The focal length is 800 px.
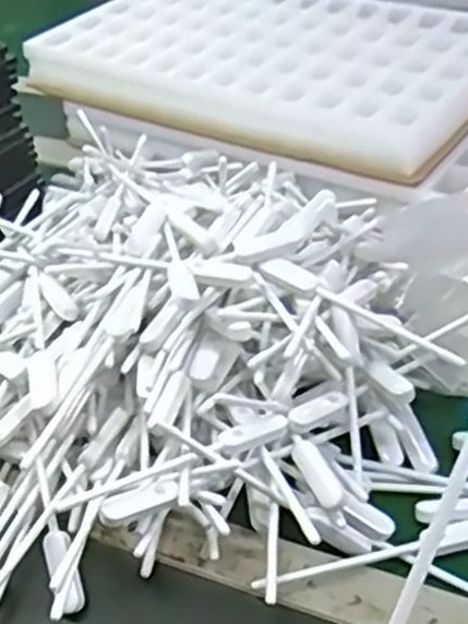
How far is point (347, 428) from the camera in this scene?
19.49 inches

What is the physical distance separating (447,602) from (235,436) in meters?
0.144

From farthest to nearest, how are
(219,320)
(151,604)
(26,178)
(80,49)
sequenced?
(80,49) → (26,178) → (219,320) → (151,604)

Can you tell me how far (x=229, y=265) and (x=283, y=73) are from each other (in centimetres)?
29.4

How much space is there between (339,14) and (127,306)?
489mm

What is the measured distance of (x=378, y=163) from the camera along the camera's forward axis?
0.669 m

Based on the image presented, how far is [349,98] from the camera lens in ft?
2.254

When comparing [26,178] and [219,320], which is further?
[26,178]

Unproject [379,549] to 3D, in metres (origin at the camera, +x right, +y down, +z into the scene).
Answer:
(0.081, 0.133, 0.448)

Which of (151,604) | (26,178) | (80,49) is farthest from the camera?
(80,49)

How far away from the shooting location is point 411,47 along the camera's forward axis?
2.502ft

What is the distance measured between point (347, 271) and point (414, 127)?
152 millimetres

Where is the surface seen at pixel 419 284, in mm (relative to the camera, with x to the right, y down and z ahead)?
(123, -18, 548)

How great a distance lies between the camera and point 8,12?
138.4 cm

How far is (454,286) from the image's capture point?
0.538 meters

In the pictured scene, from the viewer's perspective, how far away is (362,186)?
0.674m

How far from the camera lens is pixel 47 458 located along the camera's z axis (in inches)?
18.03

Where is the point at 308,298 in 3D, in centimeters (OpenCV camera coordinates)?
(4.6, -0.8, 50.8)

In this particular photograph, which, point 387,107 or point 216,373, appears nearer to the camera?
point 216,373

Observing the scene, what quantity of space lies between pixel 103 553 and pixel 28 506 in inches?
2.01

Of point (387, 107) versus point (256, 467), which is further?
point (387, 107)

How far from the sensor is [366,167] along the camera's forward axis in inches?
26.47

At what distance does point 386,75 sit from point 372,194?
0.388ft
